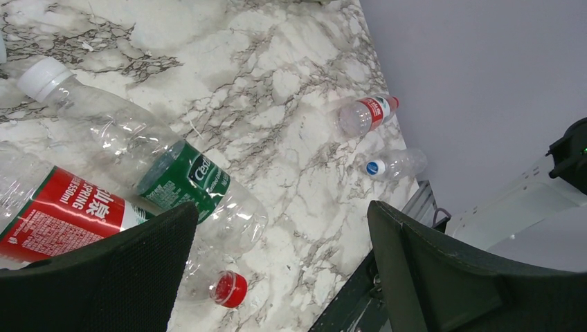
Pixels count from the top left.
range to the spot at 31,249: 7.0 inches
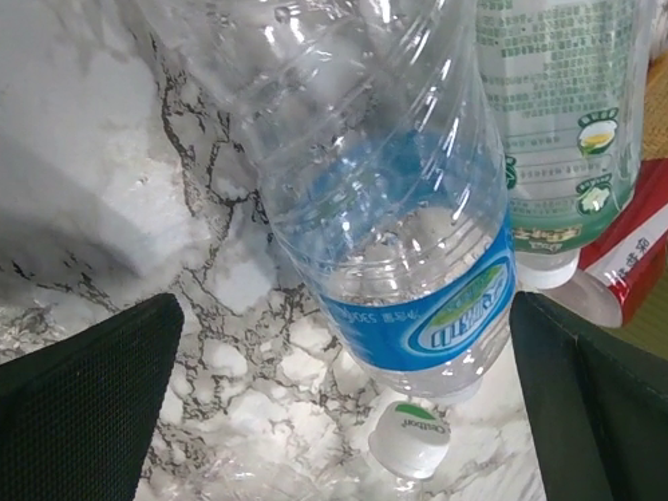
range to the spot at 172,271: 6.5 inches
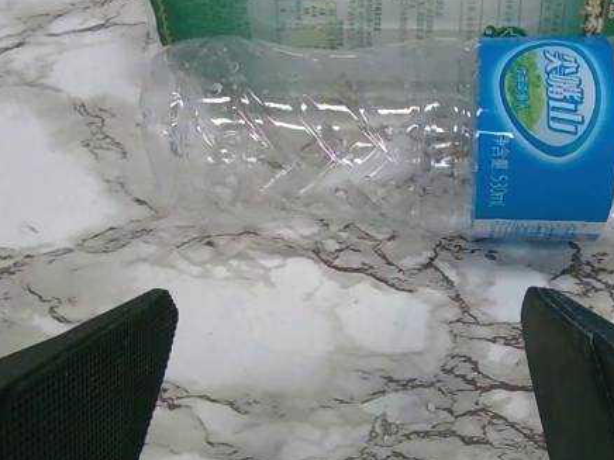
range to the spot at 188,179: 7.8 inches
